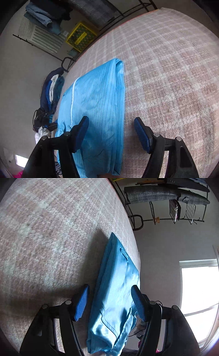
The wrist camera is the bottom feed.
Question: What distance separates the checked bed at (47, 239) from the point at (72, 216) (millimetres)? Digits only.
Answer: 59

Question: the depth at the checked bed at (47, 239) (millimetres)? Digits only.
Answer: 75

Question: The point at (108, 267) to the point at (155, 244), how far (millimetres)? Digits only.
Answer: 1397

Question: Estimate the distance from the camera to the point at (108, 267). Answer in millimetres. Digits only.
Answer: 144

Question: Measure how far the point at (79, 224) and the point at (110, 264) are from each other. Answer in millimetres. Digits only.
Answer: 86

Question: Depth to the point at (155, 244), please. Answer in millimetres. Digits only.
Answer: 1245

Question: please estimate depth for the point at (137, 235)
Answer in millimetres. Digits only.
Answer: 1458

